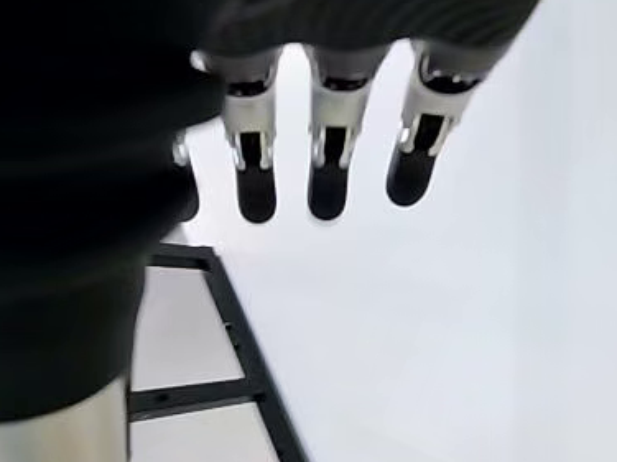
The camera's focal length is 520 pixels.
Is the point at <565, 354> further away from the camera than the point at <74, 415>? Answer in JSON.
=> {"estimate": true}
I need to know which is nearer the camera, the point at <12, 439> or the point at <486, 9>. Answer in JSON.
=> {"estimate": "point at <12, 439>"}
Checking: how far is the point at <366, 207> from my camera right now, in inches? Answer in JSON.
=> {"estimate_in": 22.9}
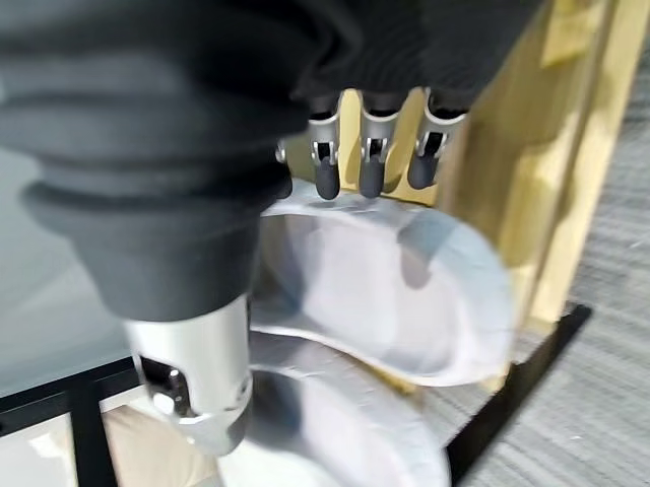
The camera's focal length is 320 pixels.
Is the point at <625, 415> further away from the camera than the point at <240, 275>? Answer in JSON.
=> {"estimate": true}
I need to know which is nearer the camera, the point at <535, 454> or the point at <168, 365>. Answer in JSON.
=> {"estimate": "point at <168, 365>"}
Checking: how far is the point at <249, 168> from my camera right now, in inches? Answer in JSON.
=> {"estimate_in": 2.2}
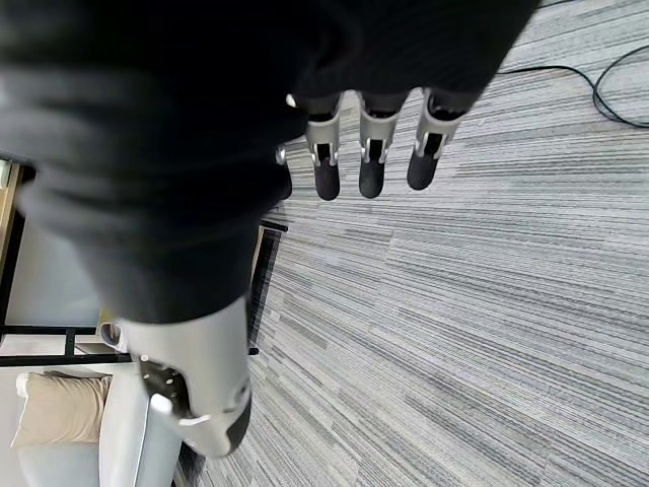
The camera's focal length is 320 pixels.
I need to know which is nearer the camera, the point at <107, 400> or the point at <250, 256>. Answer in JSON.
=> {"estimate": "point at <250, 256>"}
Checking: how far is the point at <244, 285> from my camera right now, in inches? Answer in JSON.
=> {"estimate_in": 2.7}
